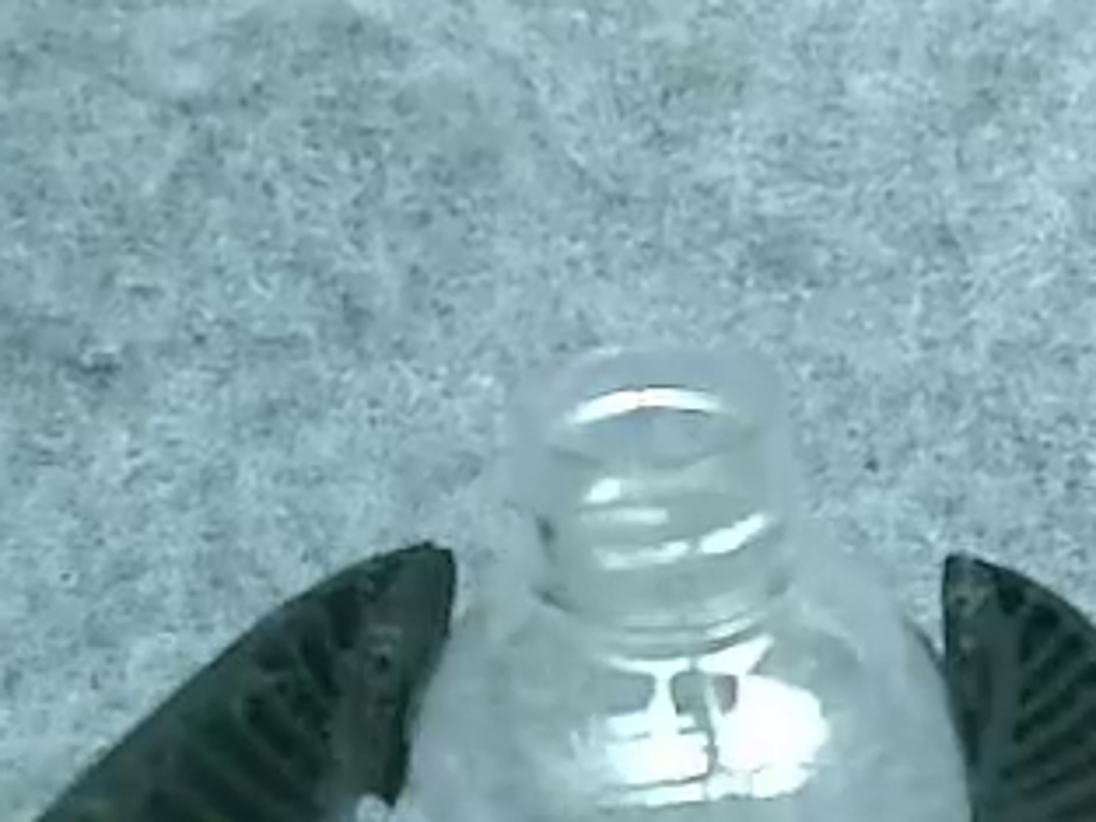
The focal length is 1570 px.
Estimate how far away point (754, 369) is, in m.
0.189
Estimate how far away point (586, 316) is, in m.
0.186
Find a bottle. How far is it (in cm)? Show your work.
Location: (684, 813)
Endpoints: (414, 743), (957, 743)
Apparent size = 957 − 414 = 543 px
Actual size ≈ 3.8 cm
Depth = focal length × actual size ÷ apparent size = 1570 × 3.8 ÷ 543 = 11.0 cm
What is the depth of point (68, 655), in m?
0.182
